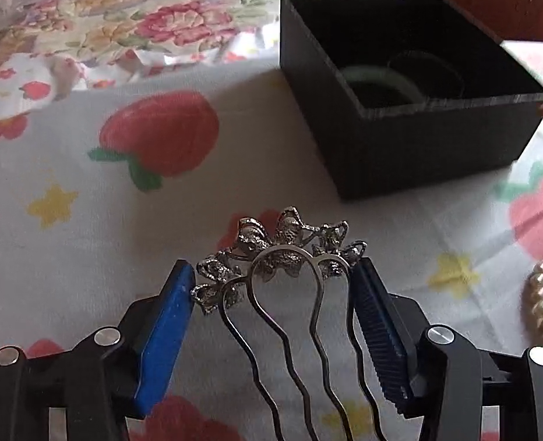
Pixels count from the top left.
The camera is separated from the spot at (69, 203) by 7 inches.
The z-distance from the camera to the spot at (170, 177) is 7 inches.
Of the silver comb located at (286, 256) and the box located at (438, 142), the one with the larger depth is the box.
Between the spot at (489, 414) and the spot at (216, 140), the one that lies farther from the camera is the spot at (216, 140).
From the lens, the spot at (397, 187) is about 7 inches away.
Comparing the spot at (121, 103) with the spot at (134, 356), the nearer to the camera is the spot at (134, 356).
distance from the box located at (438, 142) to the silver comb located at (286, 256) is roughly 4 inches
